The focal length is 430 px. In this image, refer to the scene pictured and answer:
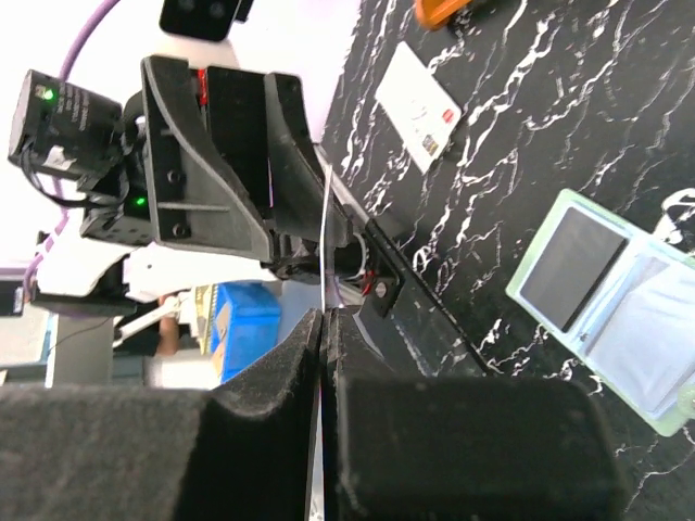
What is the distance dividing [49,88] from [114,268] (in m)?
0.331

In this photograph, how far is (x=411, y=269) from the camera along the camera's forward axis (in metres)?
0.527

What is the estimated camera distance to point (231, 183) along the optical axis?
20.9 cm

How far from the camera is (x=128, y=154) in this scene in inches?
11.62

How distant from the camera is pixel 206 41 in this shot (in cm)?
25.5

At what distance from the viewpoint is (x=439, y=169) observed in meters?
0.482

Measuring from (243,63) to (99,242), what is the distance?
0.413 metres

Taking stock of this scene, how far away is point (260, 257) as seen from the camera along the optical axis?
0.205 m

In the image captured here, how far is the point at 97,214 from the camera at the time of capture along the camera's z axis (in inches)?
13.36

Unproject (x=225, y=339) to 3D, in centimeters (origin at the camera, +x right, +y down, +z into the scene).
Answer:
(-26.6, 16.2, 92.5)

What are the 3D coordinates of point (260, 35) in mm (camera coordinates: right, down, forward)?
(-137, -357, 660)

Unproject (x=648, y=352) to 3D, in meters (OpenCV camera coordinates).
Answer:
(0.196, 0.057, 0.275)

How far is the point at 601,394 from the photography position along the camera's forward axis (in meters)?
0.311

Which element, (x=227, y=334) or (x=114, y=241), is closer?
(x=114, y=241)

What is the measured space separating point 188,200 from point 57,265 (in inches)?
11.65

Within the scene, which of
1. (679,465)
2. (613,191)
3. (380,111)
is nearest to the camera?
(679,465)

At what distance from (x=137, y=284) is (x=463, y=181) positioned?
40.8cm

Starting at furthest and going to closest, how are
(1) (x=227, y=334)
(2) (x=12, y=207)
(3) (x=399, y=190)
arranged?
(1) (x=227, y=334) → (2) (x=12, y=207) → (3) (x=399, y=190)

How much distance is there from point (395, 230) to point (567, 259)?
0.254 metres

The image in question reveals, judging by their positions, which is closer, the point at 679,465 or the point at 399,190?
the point at 679,465

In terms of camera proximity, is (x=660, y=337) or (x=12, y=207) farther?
(x=12, y=207)

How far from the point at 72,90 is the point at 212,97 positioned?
94 mm

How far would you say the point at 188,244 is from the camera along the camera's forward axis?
233 millimetres
